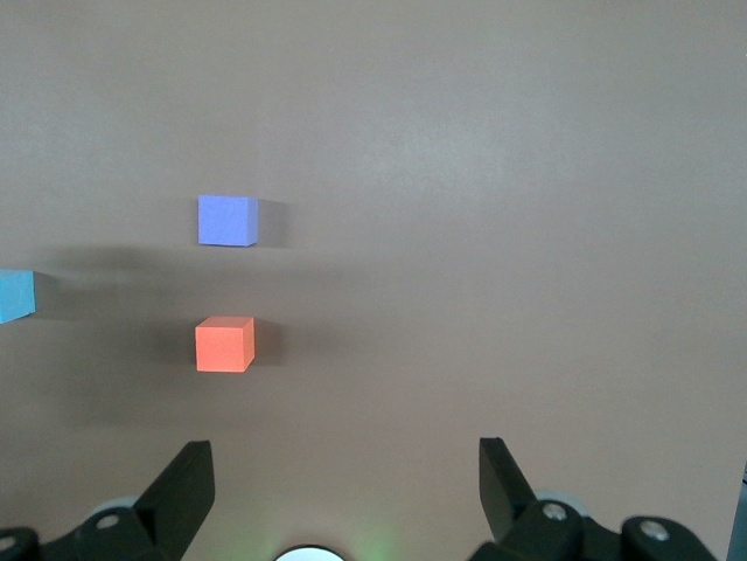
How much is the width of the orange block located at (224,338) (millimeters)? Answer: 73mm
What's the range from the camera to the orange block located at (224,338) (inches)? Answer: 22.9in
